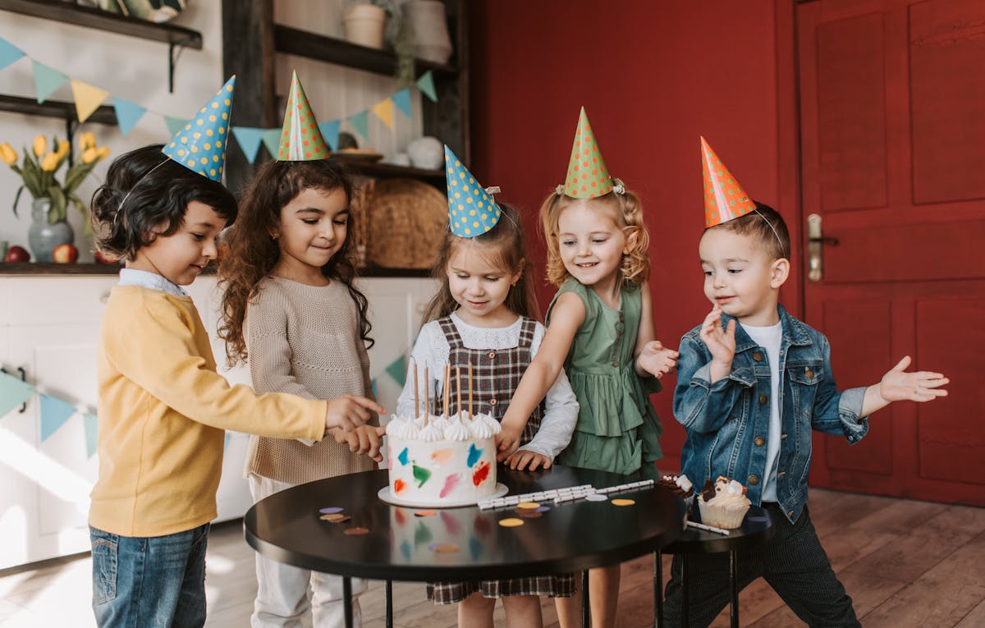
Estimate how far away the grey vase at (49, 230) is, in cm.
253.7
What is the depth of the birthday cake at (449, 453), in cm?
105.9
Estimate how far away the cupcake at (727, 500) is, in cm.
113.1
